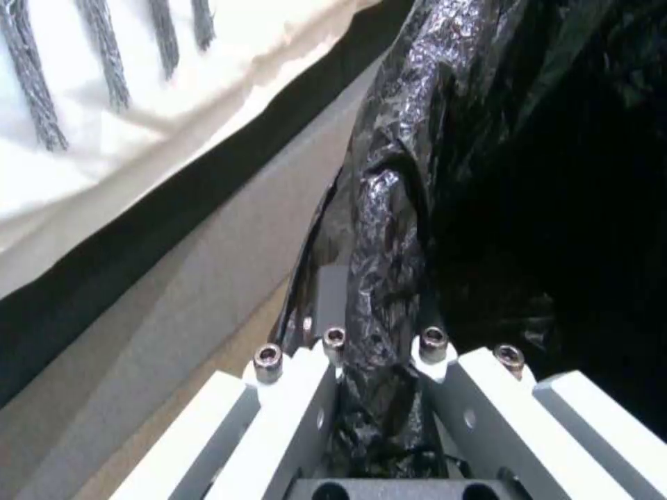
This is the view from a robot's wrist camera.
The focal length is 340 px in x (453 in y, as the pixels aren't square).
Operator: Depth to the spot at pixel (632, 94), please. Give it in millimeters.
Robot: 152 mm
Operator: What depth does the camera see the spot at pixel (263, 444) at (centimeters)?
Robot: 6.9 cm
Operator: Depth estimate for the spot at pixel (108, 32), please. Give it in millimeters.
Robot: 239 mm
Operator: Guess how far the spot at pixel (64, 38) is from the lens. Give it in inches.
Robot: 8.8 in
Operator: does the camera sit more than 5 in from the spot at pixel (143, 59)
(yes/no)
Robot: yes
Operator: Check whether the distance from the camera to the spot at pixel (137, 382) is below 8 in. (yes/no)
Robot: no
